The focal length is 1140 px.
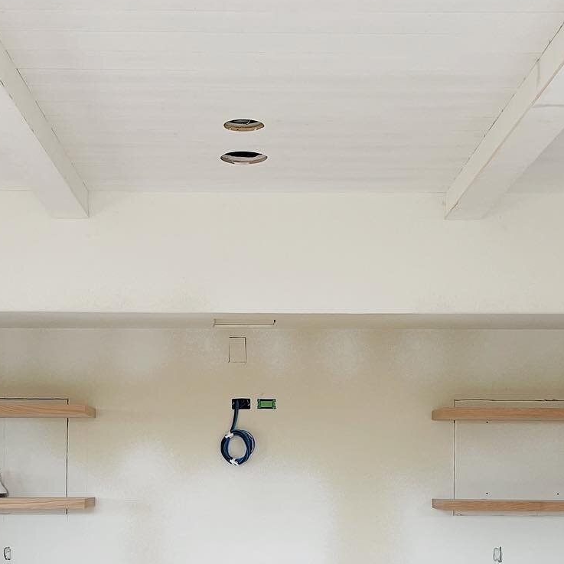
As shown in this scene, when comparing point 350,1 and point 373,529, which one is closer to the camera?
point 350,1

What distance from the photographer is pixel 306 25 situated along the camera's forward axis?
3247mm

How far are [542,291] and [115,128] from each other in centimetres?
217

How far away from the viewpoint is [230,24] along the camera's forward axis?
10.6 feet

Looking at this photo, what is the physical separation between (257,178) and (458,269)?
3.39ft

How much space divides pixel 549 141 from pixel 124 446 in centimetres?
290

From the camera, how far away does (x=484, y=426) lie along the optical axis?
233 inches

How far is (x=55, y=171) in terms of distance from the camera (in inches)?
175

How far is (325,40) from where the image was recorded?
132 inches

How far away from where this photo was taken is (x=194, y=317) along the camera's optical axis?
542 cm

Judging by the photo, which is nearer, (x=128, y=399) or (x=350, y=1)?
(x=350, y=1)

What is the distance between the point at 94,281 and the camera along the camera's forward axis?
525cm

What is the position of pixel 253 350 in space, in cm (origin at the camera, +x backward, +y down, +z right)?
(-596, 36, -15)

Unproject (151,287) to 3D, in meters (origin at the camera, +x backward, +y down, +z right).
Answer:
(-5.26, 0.03, -0.60)

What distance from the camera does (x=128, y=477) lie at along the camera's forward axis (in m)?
5.84

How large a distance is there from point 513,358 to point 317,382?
1031 millimetres

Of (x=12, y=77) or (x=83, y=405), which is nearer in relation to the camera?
(x=12, y=77)

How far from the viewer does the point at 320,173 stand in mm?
4968

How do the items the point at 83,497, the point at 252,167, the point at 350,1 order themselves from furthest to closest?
the point at 83,497
the point at 252,167
the point at 350,1

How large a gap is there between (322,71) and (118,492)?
2.98 m

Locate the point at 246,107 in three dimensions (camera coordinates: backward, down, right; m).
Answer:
(-4.01, -0.60, -0.13)

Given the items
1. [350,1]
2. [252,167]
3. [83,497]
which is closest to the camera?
[350,1]

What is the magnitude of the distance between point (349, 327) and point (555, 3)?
116 inches
